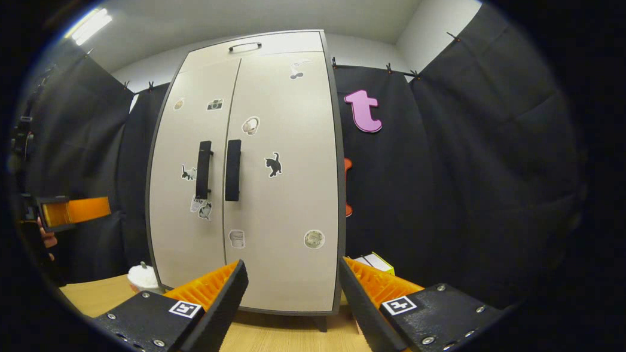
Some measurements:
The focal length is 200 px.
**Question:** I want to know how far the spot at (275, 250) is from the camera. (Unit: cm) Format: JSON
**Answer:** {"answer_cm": 36.3}

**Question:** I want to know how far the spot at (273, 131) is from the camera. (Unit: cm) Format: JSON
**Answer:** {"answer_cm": 39.9}

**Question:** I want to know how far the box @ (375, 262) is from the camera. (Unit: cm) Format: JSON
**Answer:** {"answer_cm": 47.8}

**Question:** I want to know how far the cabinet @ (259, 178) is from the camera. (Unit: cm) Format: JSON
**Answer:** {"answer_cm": 38.3}

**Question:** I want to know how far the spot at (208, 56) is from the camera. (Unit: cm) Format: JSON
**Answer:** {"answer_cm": 45.1}

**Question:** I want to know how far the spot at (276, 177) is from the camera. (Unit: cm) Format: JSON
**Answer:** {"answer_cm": 38.4}

